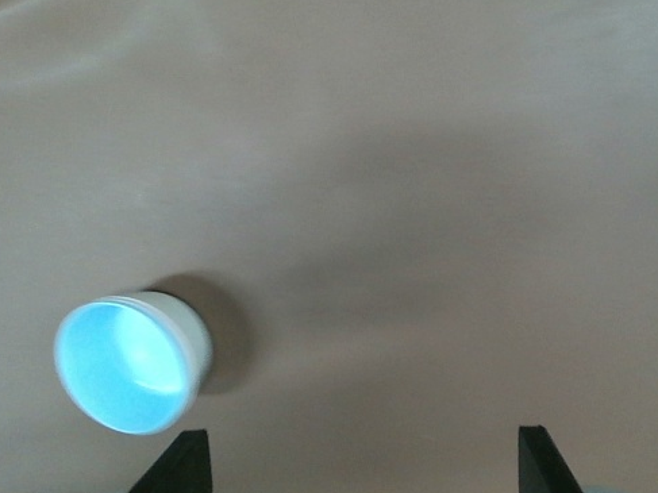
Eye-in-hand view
Any bowl in view? True or false? true
